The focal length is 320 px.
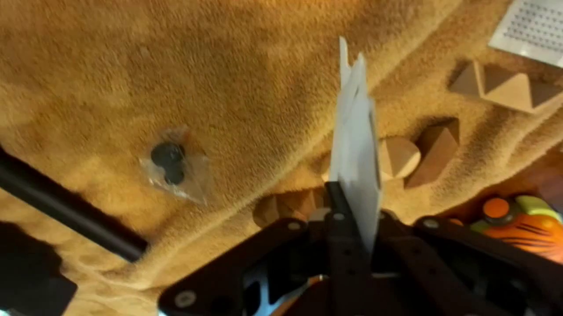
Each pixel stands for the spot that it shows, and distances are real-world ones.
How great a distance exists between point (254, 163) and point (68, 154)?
14.1 centimetres

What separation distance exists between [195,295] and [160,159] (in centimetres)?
16.7

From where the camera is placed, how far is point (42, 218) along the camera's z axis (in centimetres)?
28.4

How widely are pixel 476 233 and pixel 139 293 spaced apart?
36.0cm

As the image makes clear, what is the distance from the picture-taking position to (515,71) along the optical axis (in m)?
0.21

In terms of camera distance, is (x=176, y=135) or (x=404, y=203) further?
(x=404, y=203)

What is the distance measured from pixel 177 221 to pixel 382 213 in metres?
0.20

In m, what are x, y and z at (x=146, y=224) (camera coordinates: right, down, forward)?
(-0.124, 0.058, 0.290)

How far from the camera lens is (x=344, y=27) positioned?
18.9cm

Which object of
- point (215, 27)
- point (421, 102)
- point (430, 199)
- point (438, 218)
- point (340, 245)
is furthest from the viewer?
point (430, 199)

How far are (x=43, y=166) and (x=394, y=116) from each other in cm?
27.0

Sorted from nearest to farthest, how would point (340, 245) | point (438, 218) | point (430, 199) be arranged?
point (340, 245) < point (438, 218) < point (430, 199)

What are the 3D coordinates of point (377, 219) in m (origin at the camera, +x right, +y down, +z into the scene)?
(0.033, 0.021, 0.116)

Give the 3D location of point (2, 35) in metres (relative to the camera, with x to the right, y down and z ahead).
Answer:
(-0.165, -0.074, 0.190)

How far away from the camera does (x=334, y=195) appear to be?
15.0 cm

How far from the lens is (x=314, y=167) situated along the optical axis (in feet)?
0.84

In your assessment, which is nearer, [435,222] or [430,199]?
[435,222]

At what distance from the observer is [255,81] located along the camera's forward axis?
21.1 centimetres

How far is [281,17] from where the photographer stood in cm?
18.7

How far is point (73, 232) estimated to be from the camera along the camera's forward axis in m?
0.29

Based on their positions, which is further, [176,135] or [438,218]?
[176,135]

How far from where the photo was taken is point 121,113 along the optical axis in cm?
22.5

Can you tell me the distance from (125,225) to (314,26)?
235 millimetres
